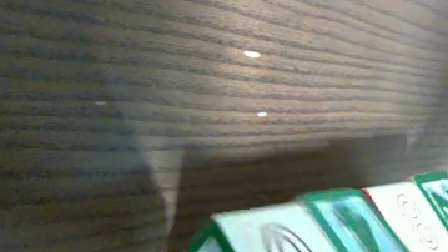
Input: What's the camera depth reading for the spot at pixel <292, 181> in millimeters?
Output: approximately 138 mm
Input: What's the camera depth reading for the spot at pixel <423, 213> in millimeters?
Output: approximately 135 mm
Input: What's the camera depth reading for the spot at pixel <76, 23> in millimeters?
Output: approximately 75 mm
Input: What's the camera depth reading for the spot at pixel <227, 158> in millimeters?
Output: approximately 113 mm
Input: What's the camera depth reading for the spot at pixel <13, 130> in millimeters?
Output: approximately 71 mm
Input: What's the camera depth reading for the spot at pixel <287, 45> in millimeters?
Output: approximately 119 mm
